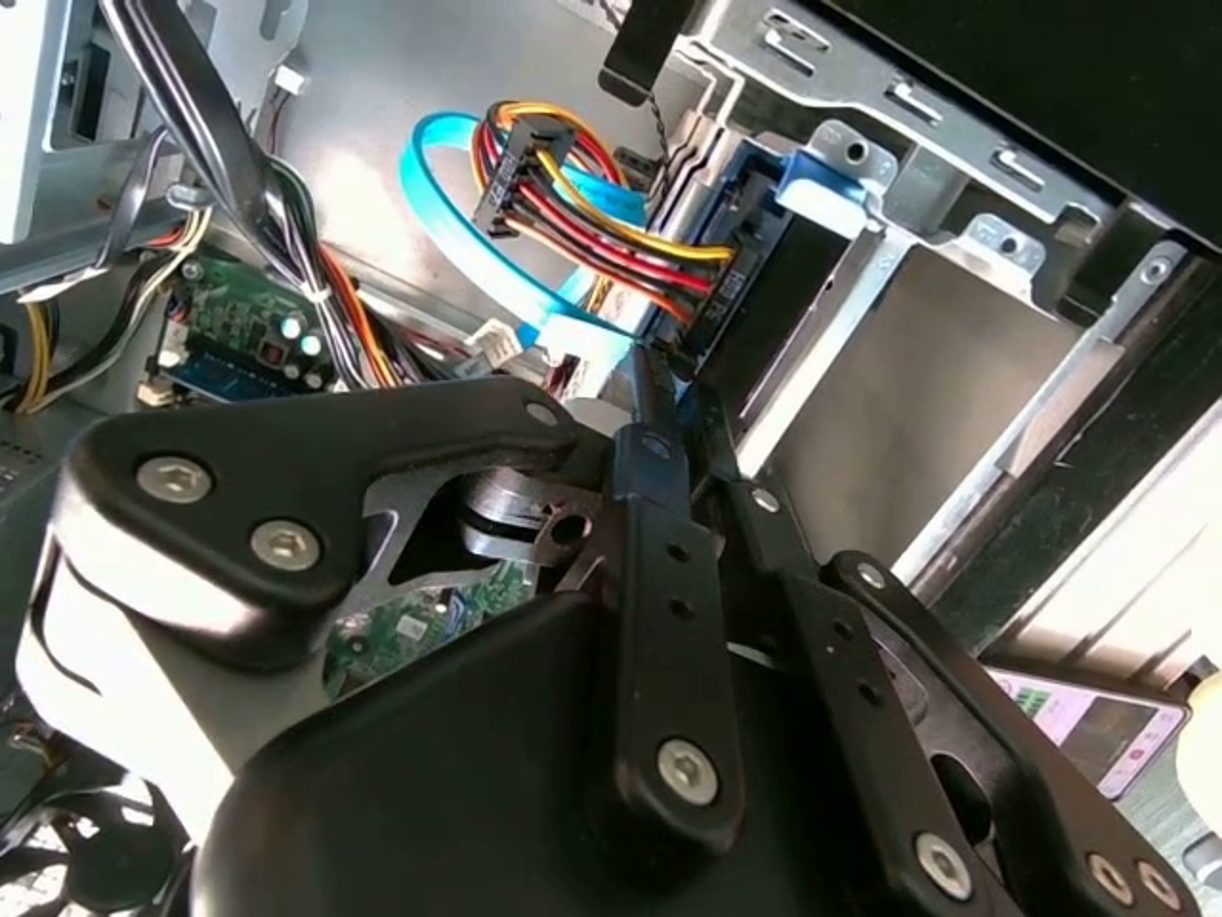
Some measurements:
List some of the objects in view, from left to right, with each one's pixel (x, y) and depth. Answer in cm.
1. black cable bundle: [149, 268]; 28.4 cm
2. green circuit board: [237, 335]; 30.4 cm
3. black cable bundle: [262, 197]; 20.8 cm
4. green circuit board: [365, 648]; 37.3 cm
5. blue flat cable: [585, 335]; 16.2 cm
6. pink smartphone: [1112, 736]; 40.0 cm

